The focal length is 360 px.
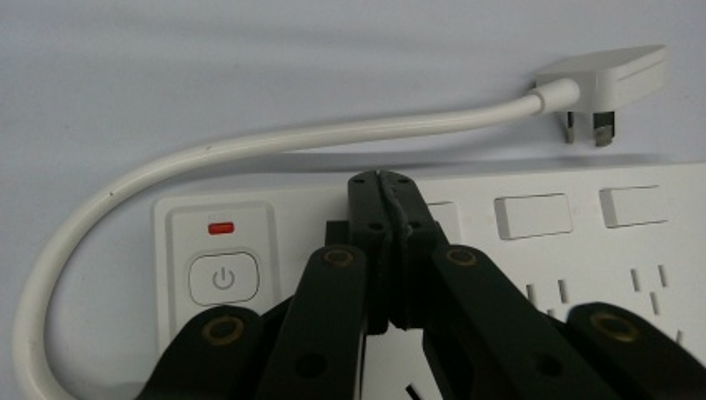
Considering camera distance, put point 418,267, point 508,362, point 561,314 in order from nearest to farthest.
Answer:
point 508,362
point 418,267
point 561,314

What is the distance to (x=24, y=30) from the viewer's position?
122mm

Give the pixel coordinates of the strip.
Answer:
(540, 250)

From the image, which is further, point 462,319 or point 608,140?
point 608,140

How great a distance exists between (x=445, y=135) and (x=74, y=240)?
0.137 m

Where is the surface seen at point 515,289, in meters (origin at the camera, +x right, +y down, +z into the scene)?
(0.029, 0.016, 0.064)

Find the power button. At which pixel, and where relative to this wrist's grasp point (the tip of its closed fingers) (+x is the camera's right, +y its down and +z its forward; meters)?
(223, 277), offset (-0.045, 0.019, -0.013)

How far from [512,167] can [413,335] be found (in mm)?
87

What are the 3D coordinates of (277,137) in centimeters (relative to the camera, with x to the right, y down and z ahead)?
(-2.6, -2.1, 12.3)

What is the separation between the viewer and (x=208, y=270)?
9.8 cm

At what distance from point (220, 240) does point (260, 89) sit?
6.5 cm

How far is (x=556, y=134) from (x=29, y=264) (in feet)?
0.673

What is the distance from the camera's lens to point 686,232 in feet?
0.452

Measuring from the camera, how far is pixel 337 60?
0.476ft

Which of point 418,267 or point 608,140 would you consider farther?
point 608,140

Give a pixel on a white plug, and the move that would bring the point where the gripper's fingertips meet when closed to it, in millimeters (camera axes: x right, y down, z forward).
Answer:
[611, 75], offset (82, -46, 16)

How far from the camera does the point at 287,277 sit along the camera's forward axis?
0.339 feet

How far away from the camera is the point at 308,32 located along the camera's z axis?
0.473ft

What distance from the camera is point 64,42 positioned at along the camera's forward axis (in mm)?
124

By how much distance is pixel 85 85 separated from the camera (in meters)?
0.124
